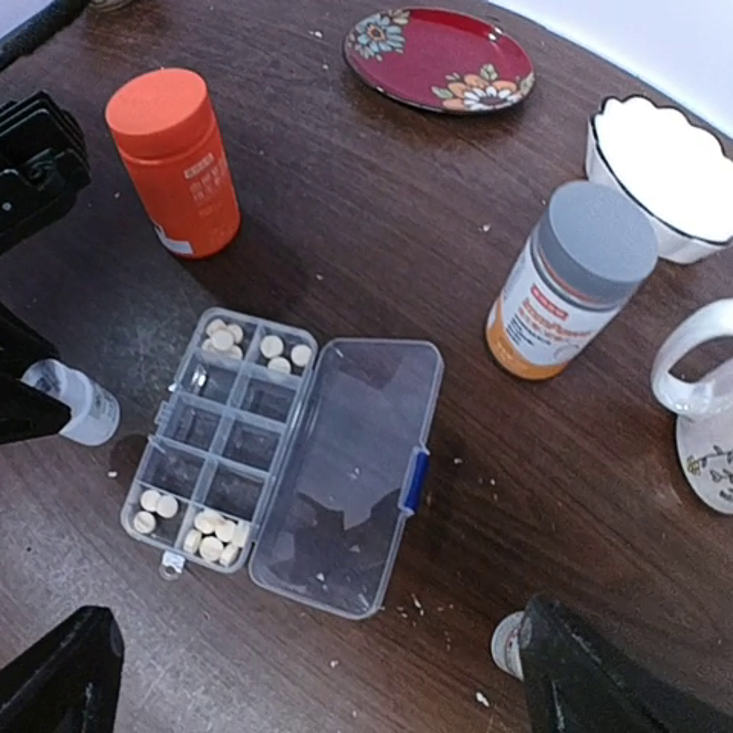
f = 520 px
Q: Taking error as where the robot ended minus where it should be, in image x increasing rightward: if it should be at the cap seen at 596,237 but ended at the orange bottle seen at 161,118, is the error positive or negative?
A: negative
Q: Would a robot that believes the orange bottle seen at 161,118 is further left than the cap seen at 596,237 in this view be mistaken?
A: no
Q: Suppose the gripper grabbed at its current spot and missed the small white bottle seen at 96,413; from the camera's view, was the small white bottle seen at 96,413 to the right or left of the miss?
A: left
